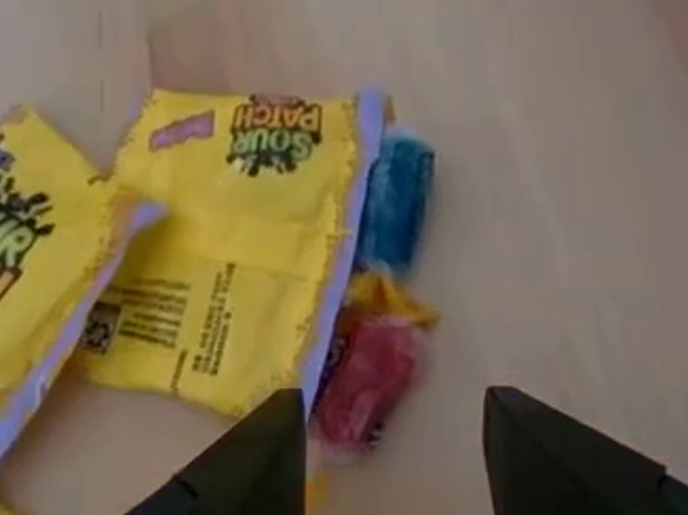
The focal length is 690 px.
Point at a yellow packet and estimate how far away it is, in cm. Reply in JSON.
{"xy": [214, 315], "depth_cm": 15.5}
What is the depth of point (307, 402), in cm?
14.5
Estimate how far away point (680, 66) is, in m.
0.16
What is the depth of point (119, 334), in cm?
16.4
